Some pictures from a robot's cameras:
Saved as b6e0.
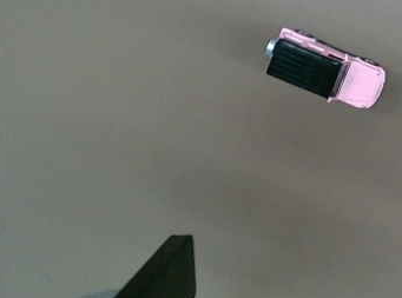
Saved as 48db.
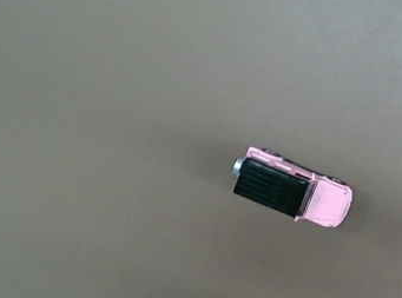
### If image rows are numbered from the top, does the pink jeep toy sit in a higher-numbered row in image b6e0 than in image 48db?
No

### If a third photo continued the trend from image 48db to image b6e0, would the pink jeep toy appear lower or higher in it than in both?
Higher

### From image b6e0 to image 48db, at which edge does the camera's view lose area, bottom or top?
Bottom

